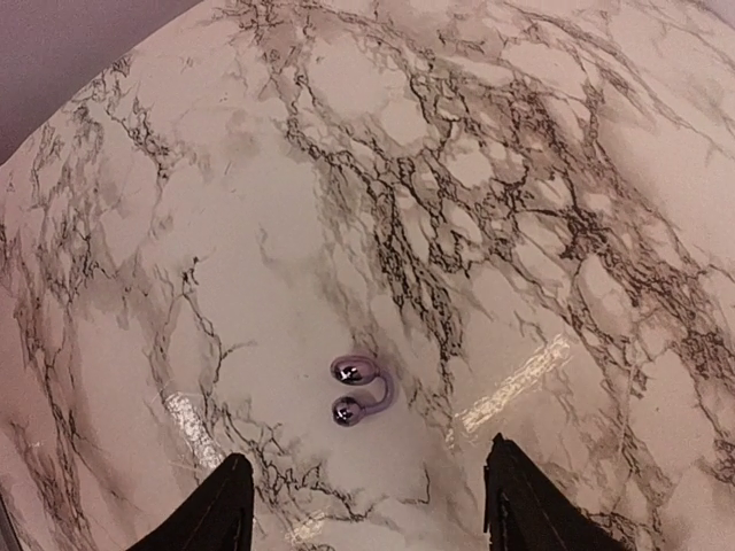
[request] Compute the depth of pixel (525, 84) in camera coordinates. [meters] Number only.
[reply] 0.199
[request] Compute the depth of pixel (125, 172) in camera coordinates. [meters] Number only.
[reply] 0.224
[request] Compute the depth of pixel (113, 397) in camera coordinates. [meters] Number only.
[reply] 0.176
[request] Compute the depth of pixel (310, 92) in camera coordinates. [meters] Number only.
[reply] 0.219
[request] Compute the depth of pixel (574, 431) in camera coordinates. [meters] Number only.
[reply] 0.140
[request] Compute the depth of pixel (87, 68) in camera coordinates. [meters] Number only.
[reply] 0.304
